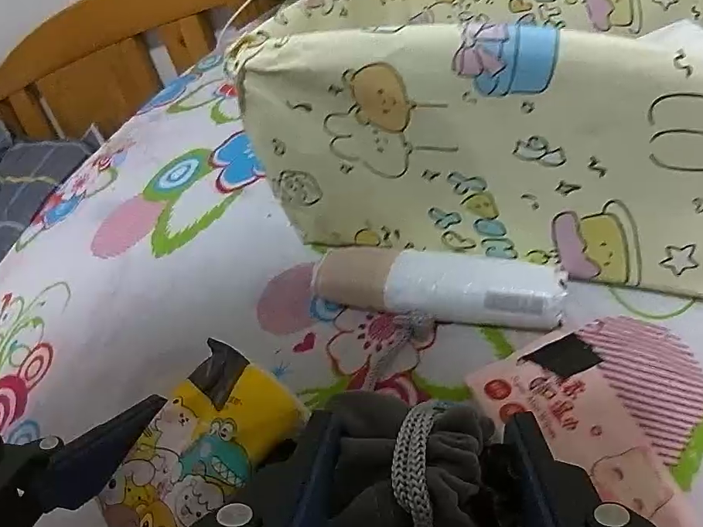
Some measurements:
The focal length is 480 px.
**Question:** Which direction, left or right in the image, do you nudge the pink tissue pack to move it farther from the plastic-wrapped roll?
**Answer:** Right.

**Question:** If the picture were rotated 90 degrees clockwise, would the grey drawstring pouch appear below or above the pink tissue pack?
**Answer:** Above.

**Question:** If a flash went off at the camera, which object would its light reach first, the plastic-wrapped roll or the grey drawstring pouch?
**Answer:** The grey drawstring pouch.

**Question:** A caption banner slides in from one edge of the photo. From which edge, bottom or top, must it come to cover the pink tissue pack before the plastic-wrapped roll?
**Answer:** Bottom.

